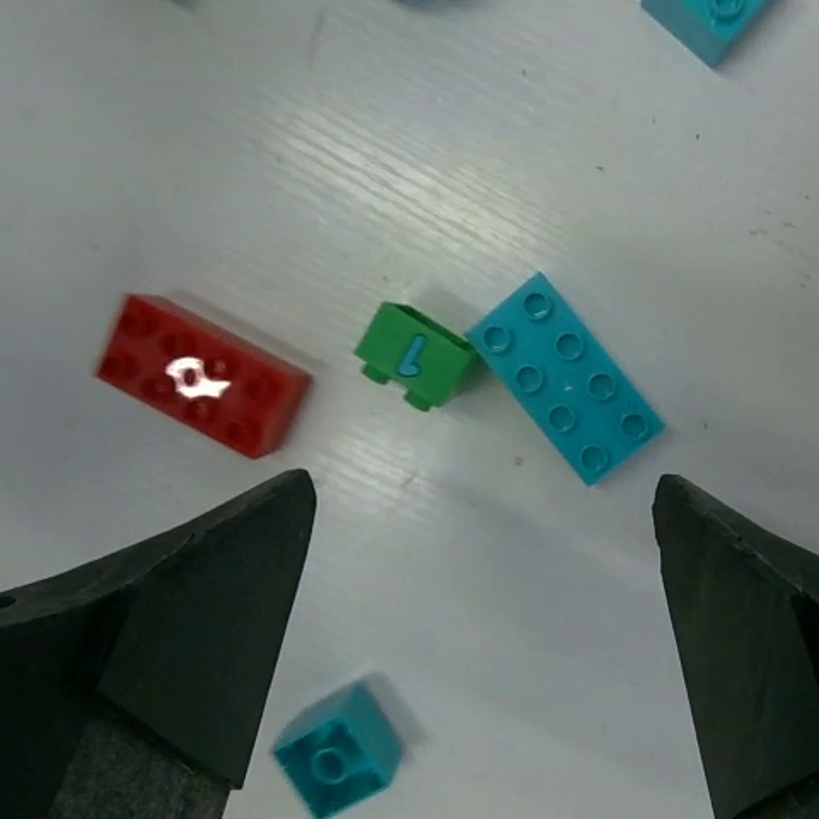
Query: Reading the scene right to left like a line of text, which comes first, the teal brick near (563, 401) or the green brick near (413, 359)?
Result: The teal brick.
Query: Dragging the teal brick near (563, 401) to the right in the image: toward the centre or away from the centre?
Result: Away from the centre.
